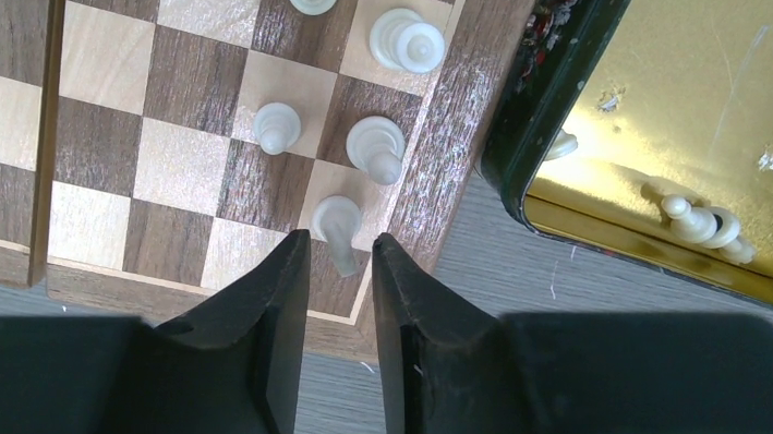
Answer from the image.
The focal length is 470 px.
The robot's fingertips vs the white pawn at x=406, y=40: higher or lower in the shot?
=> In the shot, the robot's fingertips appear lower than the white pawn at x=406, y=40.
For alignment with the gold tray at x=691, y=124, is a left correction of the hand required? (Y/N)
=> N
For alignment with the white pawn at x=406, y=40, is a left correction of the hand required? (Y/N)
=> N
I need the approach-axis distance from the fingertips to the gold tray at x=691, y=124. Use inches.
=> Around 2.3 in forward.
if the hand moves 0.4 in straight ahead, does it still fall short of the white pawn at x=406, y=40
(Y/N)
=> Y
